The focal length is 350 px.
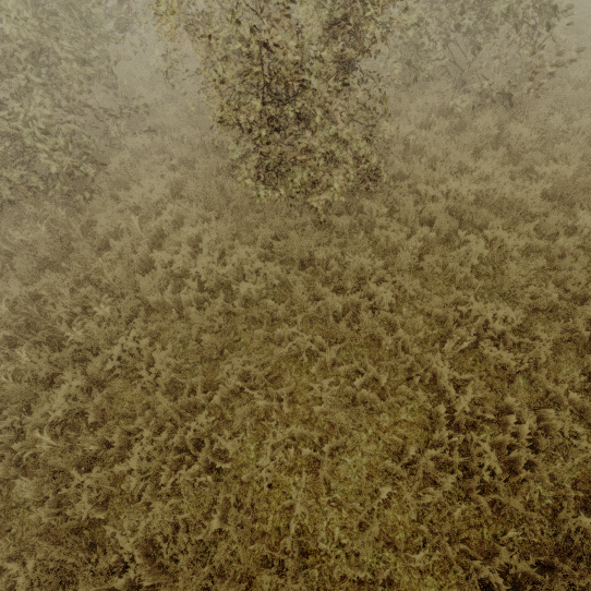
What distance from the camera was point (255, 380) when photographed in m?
5.25

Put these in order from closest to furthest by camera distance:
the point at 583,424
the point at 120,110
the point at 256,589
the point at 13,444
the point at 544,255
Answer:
the point at 256,589 < the point at 583,424 < the point at 13,444 < the point at 544,255 < the point at 120,110

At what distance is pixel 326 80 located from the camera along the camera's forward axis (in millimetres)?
4071

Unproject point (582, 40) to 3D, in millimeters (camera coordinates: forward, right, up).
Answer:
(8824, 7928, 7018)

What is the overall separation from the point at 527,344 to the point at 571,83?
7.41 meters

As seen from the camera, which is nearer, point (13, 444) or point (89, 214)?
point (13, 444)

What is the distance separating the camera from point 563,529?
394cm

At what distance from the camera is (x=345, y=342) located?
497 cm

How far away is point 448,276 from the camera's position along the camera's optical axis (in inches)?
221

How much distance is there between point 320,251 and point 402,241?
142 centimetres

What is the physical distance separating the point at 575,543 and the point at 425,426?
5.78 feet

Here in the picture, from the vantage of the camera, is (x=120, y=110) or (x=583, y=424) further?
(x=120, y=110)

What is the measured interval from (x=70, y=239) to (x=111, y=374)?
333cm

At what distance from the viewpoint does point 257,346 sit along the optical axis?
18.1 feet

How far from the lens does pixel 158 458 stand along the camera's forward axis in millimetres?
4688

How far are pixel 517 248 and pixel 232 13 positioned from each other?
5016mm

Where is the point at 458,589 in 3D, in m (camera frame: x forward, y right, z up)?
(3.82, 1.76, -3.15)

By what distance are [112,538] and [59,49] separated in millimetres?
7747

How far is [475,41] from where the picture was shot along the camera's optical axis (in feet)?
22.4

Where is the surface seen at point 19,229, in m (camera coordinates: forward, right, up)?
(6.46, -4.90, 1.19)

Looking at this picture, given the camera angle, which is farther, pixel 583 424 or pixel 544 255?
pixel 544 255

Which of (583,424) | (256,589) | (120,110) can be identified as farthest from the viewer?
(120,110)

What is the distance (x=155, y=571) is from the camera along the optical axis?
418 cm
